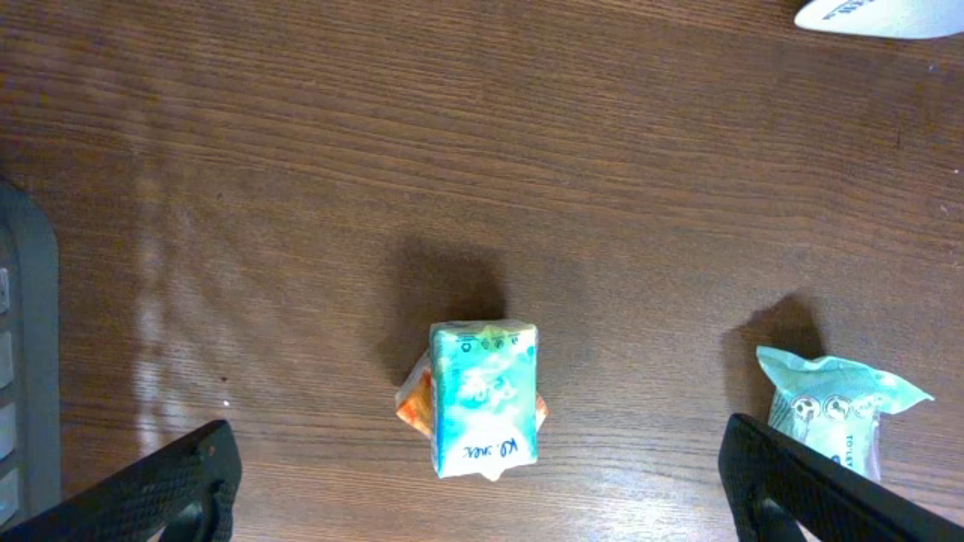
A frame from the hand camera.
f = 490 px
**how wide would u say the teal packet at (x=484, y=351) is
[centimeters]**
That'd be about 5.1 cm.

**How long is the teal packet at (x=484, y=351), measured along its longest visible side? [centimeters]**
I'd say 7.7 cm.

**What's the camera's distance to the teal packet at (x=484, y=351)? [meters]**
0.238 m from the camera.

